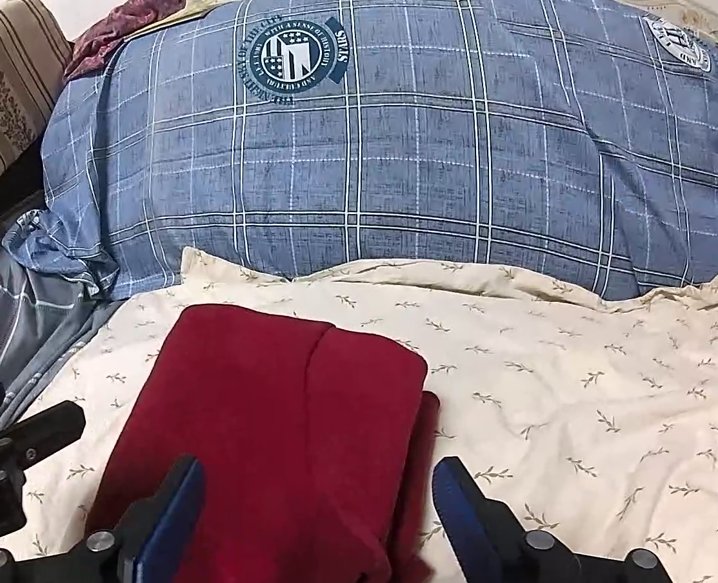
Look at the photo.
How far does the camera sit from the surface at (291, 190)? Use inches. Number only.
19.4

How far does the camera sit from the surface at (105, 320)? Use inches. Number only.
18.6

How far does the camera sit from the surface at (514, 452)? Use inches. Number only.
9.4

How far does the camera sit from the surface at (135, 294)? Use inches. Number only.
21.0

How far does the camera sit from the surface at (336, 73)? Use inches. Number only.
18.2

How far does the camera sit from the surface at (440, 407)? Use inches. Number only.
11.4

